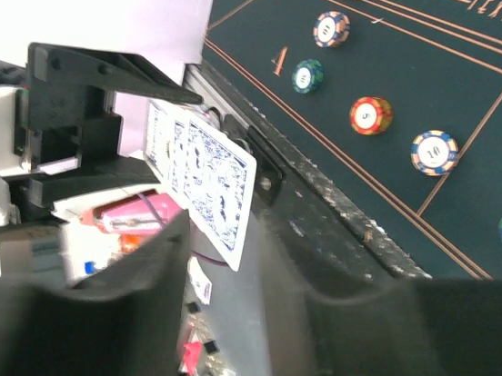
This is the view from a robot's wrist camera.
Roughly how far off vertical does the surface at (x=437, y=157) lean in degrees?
approx. 88°
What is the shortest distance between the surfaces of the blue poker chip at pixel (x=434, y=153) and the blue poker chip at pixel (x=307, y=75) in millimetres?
approx. 159 mm
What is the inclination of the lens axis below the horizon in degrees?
approx. 32°
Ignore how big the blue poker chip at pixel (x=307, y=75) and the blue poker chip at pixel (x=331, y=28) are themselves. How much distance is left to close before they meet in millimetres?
approx. 27 mm
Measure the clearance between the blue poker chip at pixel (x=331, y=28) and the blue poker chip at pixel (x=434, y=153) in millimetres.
approx. 152 mm
